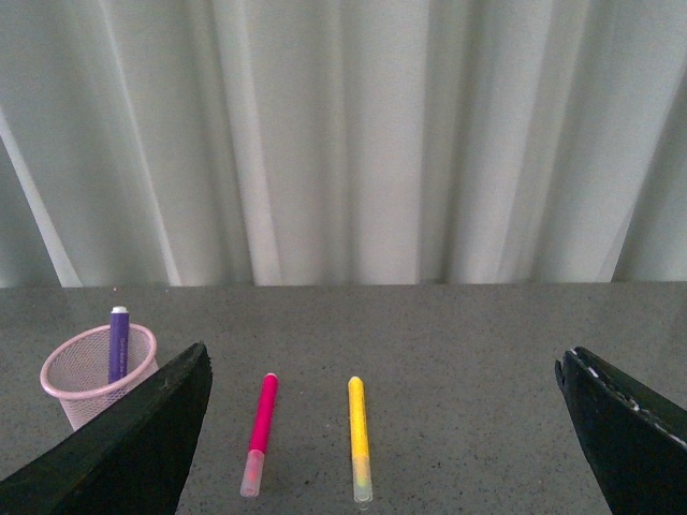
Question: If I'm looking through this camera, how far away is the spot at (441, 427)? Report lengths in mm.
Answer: 414 mm

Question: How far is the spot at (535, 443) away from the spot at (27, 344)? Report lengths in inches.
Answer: 23.6 in

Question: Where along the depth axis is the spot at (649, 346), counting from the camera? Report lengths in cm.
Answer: 51.6 cm

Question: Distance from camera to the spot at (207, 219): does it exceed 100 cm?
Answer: no

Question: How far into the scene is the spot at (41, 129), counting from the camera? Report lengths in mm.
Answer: 542 mm

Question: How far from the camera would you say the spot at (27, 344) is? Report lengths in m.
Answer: 0.537 m

